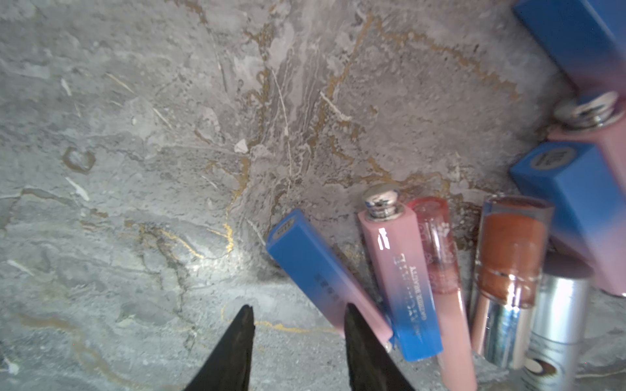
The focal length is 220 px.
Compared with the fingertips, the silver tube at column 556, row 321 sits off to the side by 12.4 cm to the right.
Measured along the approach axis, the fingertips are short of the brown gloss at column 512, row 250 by 1.4 cm.
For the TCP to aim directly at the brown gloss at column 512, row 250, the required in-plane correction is 9.3 cm to the right and 2.3 cm up.
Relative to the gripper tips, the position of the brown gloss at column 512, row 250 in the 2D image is higher.
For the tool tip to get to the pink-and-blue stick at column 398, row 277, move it 4.3 cm to the right, 1.3 cm up and 1.0 cm forward.
